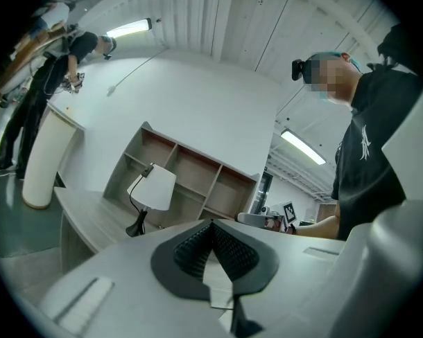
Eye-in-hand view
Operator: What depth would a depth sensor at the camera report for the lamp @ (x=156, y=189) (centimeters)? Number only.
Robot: 40.4
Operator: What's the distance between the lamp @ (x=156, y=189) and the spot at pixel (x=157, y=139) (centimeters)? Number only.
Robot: 46.2
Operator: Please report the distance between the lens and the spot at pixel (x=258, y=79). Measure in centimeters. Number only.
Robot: 112.1
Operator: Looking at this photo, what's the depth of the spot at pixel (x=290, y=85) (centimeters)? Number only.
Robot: 110.1
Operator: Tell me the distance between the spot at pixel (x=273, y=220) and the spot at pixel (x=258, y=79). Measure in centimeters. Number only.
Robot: 171.0
